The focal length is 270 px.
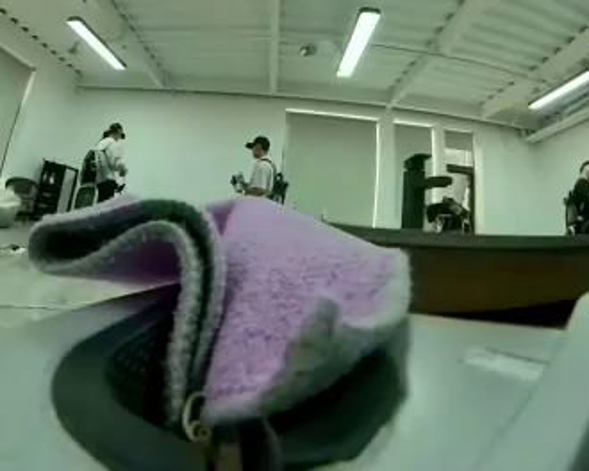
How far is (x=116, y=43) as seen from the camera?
2.45 m

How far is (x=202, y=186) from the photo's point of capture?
3.99 m

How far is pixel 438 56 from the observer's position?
2700 millimetres

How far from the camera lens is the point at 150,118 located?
3.76m

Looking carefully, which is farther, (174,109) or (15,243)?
(174,109)

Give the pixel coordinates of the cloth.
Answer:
[288,298]

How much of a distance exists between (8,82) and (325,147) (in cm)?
530.4

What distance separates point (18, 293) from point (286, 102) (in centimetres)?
426.6

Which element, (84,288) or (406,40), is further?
(406,40)

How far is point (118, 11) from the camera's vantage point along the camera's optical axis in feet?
6.31

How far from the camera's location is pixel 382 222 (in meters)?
4.51

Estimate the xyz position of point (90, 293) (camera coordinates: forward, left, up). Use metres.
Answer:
(1.613, 1.388, -0.509)

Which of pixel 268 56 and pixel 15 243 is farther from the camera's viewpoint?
pixel 268 56

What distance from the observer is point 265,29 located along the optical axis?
100.71 inches

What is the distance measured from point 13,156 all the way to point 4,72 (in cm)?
138.6

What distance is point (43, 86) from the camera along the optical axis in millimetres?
2677

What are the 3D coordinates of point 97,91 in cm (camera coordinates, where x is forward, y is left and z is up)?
(350.1, 350.8, 248.7)

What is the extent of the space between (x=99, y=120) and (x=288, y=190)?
11.728ft
